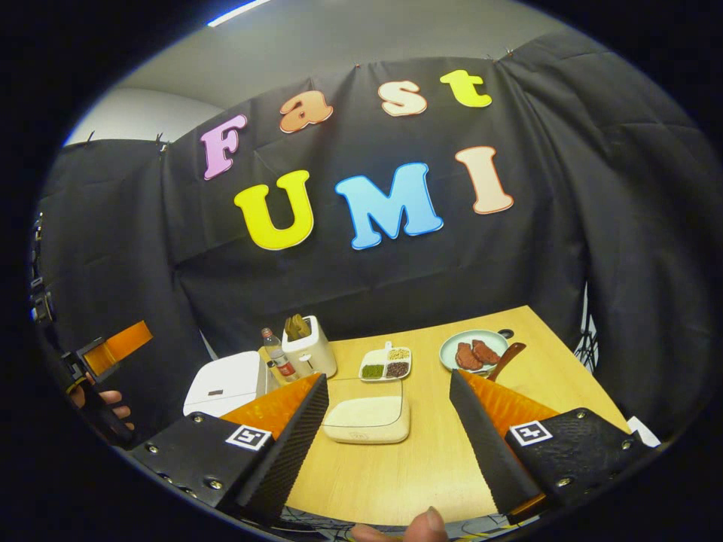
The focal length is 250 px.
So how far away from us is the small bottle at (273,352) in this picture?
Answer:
0.677 m
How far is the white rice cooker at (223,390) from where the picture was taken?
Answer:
0.498 m
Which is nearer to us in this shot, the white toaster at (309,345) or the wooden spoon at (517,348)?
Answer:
The wooden spoon
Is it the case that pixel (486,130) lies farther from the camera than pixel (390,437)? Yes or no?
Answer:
Yes
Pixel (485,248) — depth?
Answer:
0.835 m
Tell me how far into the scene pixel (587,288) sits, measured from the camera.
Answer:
0.645 m
